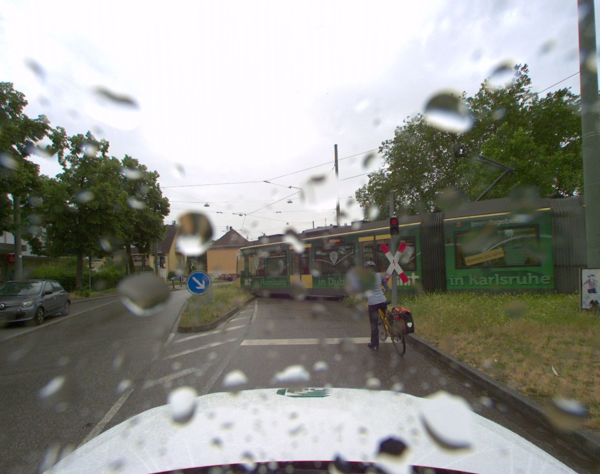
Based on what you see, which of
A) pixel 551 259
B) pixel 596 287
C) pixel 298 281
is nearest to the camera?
pixel 596 287

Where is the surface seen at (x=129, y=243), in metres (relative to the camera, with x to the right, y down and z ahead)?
(-14.69, 0.63, 27.48)

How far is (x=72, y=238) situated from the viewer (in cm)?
2130

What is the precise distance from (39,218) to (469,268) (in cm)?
2622

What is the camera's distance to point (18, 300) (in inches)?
407

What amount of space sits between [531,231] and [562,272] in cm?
143

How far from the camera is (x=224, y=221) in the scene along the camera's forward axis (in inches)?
354

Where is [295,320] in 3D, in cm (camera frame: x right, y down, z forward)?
(-13, 244, 914)

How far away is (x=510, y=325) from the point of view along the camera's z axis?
6070 millimetres

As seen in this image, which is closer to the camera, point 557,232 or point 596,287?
point 596,287

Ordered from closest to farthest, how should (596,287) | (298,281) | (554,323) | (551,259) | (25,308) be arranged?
(554,323)
(596,287)
(551,259)
(25,308)
(298,281)

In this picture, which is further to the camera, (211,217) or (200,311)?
(200,311)

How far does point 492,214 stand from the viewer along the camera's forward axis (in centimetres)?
1046

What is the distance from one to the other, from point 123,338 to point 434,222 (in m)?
10.2

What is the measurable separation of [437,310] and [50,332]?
1087 centimetres

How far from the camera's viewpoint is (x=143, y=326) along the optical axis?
8.19m

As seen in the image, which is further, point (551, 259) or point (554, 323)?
point (551, 259)

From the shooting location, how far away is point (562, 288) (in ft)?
30.8

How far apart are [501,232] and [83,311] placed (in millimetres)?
16993

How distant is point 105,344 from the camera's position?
701 centimetres

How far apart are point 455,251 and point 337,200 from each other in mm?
16425

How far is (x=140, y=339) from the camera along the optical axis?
7813mm

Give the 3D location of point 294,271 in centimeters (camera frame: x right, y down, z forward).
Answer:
(-29, 183, 1659)
